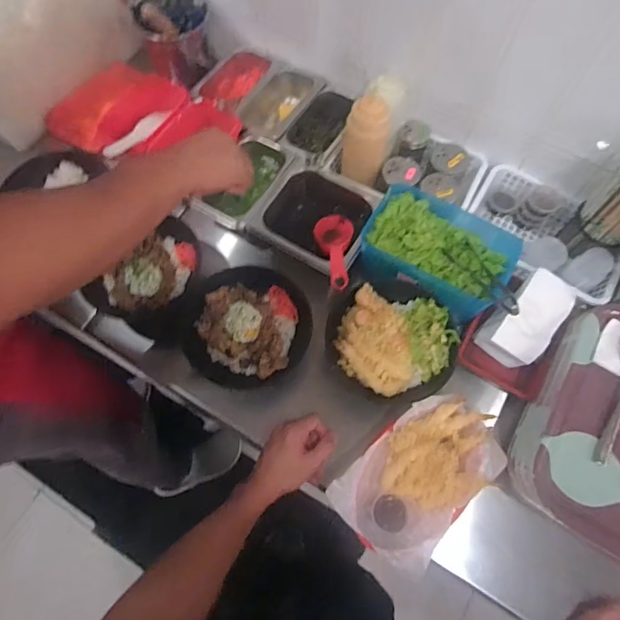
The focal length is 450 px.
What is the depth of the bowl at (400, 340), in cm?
65.0
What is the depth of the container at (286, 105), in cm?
83.3
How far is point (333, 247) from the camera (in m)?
0.699
